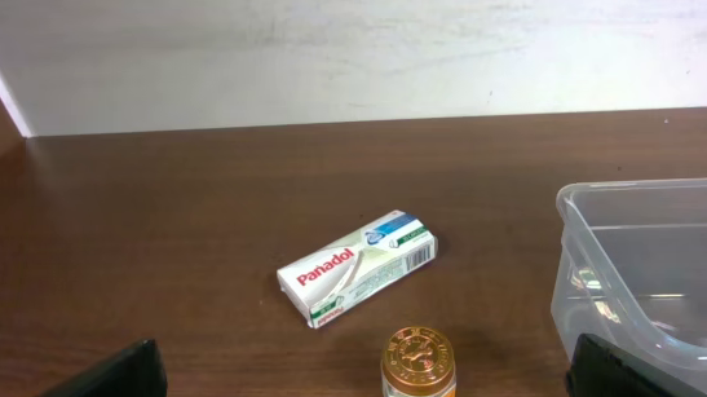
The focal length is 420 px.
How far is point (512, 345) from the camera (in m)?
0.288
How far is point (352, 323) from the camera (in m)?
0.311
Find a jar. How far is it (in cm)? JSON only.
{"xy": [416, 357], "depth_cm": 22.4}
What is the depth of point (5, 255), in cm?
40.4
